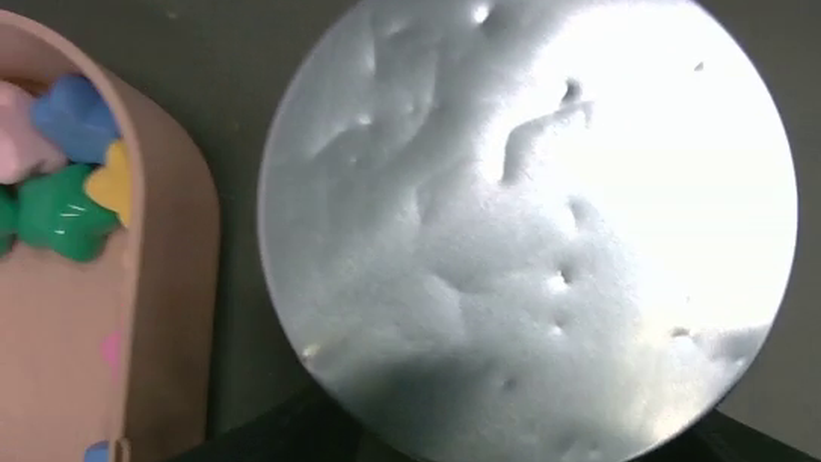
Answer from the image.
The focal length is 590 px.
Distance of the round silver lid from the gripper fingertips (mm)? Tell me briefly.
That's about 72 mm.
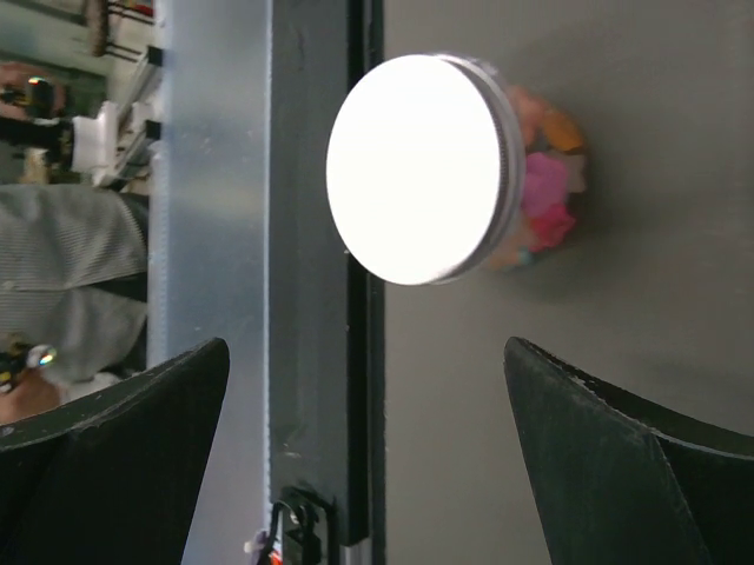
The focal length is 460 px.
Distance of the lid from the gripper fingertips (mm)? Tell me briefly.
That's about 73 mm.
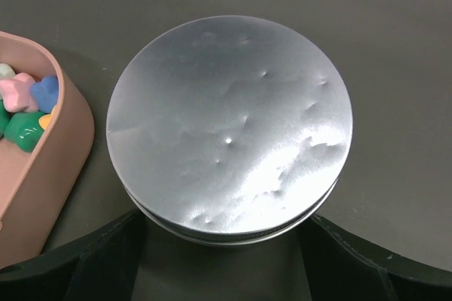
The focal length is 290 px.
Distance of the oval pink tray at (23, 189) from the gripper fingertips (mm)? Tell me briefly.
That's about 88 mm.
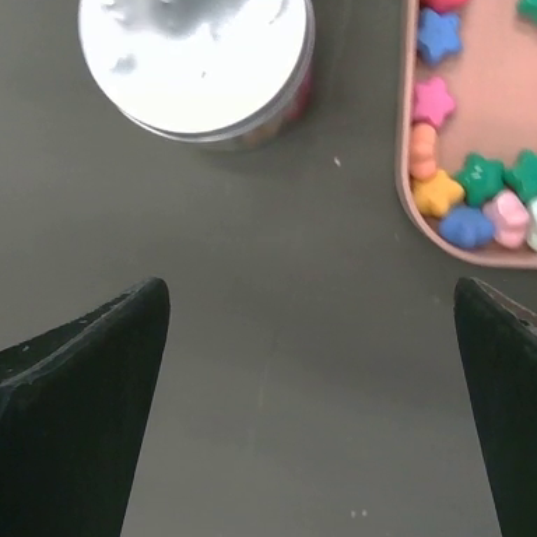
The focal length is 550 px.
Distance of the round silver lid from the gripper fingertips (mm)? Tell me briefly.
That's about 114 mm.
